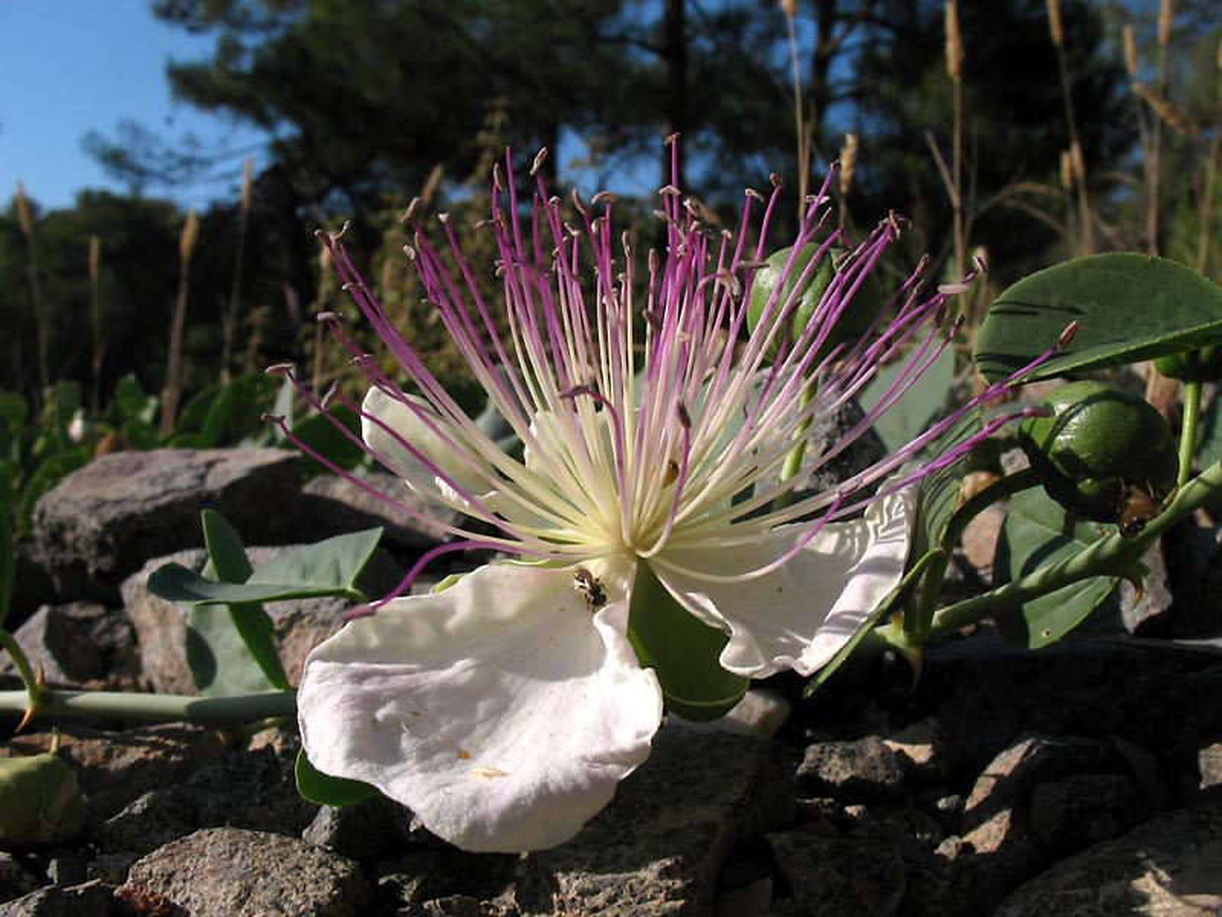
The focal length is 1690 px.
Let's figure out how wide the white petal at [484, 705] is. About 31 mm.
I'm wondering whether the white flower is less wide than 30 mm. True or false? False.
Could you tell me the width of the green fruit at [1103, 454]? About 14 mm.
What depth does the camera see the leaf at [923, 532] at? About 156 mm.
